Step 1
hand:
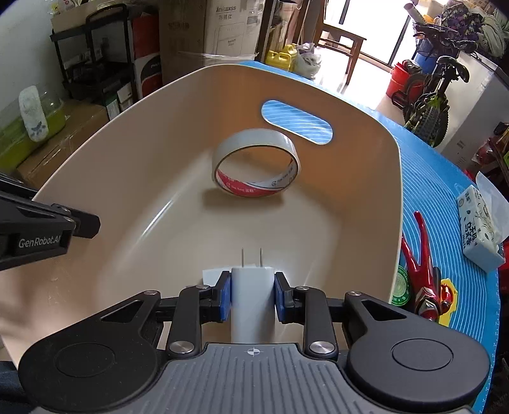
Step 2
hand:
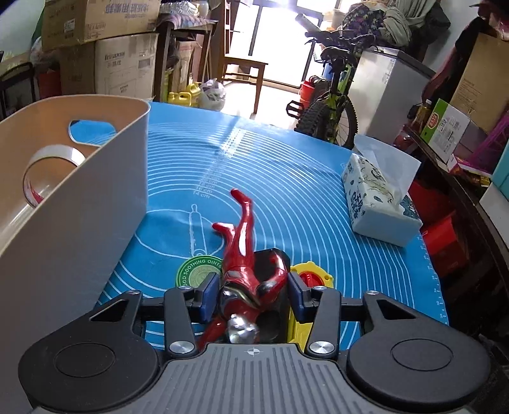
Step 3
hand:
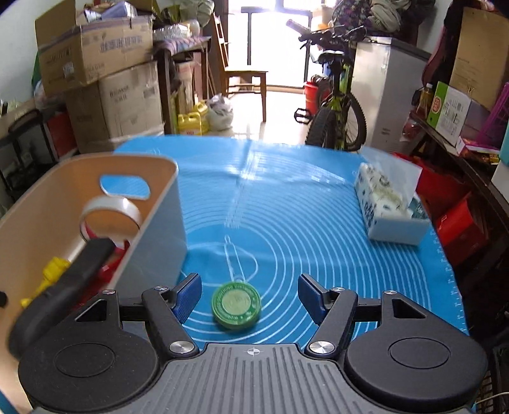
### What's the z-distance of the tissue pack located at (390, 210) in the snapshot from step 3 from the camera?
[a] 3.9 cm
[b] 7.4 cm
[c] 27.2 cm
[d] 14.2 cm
c

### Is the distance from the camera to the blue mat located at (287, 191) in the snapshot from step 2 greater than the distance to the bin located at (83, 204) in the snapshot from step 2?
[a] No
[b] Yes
b

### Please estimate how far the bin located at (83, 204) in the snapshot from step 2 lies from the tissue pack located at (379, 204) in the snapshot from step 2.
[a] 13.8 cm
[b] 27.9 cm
b

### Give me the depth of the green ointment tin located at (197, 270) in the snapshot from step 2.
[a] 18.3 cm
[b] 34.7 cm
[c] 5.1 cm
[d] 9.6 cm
a

